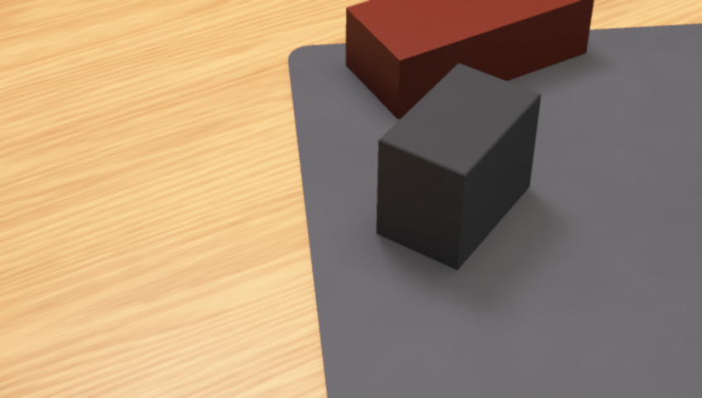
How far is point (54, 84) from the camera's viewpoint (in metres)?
0.770

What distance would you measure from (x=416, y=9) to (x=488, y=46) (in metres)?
0.046

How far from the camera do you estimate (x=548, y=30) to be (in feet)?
2.503

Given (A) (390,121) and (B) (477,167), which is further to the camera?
(A) (390,121)

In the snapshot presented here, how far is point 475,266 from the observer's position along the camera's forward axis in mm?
654

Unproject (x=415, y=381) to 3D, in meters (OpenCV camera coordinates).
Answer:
(0.030, 0.083, 0.598)

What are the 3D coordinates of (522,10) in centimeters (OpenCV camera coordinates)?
(9.9, -10.8, 75.4)

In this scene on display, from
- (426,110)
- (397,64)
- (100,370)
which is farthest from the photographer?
(397,64)

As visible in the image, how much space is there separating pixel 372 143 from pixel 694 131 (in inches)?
7.13

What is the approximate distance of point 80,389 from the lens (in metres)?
0.596

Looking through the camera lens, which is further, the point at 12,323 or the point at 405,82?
the point at 405,82

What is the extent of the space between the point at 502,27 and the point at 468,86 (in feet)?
0.307

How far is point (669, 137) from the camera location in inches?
28.82

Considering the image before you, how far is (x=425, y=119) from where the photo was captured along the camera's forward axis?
25.24 inches

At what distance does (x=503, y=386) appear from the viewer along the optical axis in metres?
0.596

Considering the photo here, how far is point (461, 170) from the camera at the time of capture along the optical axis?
2.010ft

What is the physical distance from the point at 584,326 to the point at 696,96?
20.2 centimetres
